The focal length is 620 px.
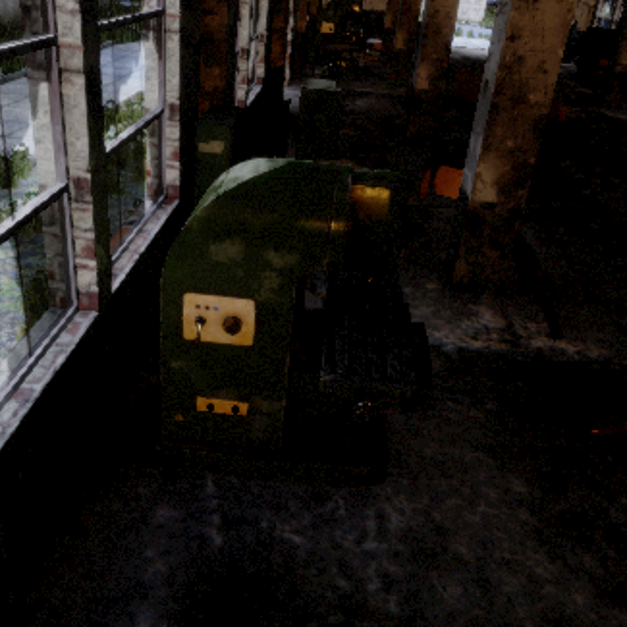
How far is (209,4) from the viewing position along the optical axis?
17.3 ft

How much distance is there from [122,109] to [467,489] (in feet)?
36.1

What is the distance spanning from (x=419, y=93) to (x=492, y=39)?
5778 millimetres

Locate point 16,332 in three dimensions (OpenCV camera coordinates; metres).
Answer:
(-2.37, 0.13, 4.94)

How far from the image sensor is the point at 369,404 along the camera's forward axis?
10.7 ft

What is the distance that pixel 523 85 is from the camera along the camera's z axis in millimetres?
5481

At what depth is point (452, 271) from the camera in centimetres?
660

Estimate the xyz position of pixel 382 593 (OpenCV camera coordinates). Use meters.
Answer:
(0.38, 1.50, 3.55)

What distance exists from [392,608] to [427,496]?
2.78ft

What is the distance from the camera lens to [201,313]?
358cm

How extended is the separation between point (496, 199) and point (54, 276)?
4227mm

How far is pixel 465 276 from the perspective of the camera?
257 inches

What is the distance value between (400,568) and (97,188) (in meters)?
2.77

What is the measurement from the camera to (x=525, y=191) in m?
6.00

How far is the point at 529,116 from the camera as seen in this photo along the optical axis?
5623mm

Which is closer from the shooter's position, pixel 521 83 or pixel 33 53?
pixel 33 53

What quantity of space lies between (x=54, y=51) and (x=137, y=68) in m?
14.9

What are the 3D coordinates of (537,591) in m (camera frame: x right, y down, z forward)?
(1.25, 1.53, 3.66)

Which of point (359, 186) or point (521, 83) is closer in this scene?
point (359, 186)

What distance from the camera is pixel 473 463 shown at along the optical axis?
14.6 feet
